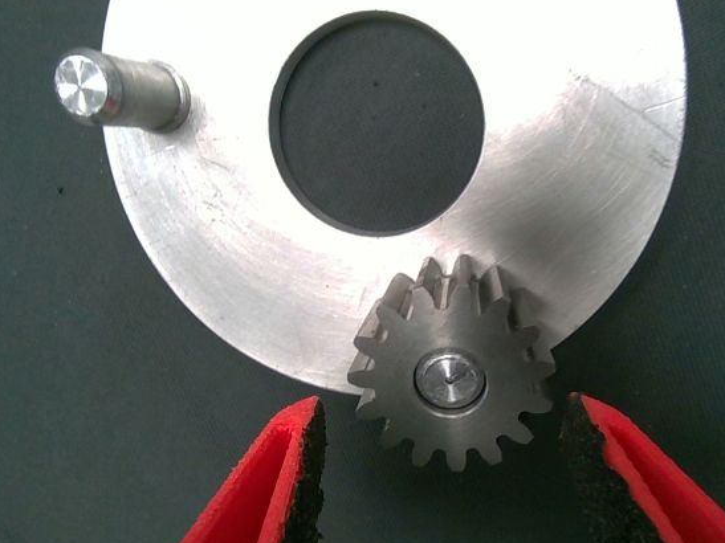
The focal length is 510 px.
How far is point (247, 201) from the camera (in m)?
0.126
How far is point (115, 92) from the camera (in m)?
0.098
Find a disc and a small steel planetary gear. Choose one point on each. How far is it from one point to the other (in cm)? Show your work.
Disc: at (571, 50), depth ≈ 10.8 cm
Small steel planetary gear: at (453, 362), depth ≈ 10.0 cm
Offset in the image plane ≈ 7.0 cm
Depth offset = 10.8 - 10.0 = 0.8 cm
Distance = sqrt(offset in the image plane^2 + depth offset^2) = sqrt(7.0^2 + 0.8^2) = 7.0 cm
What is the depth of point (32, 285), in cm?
14.6
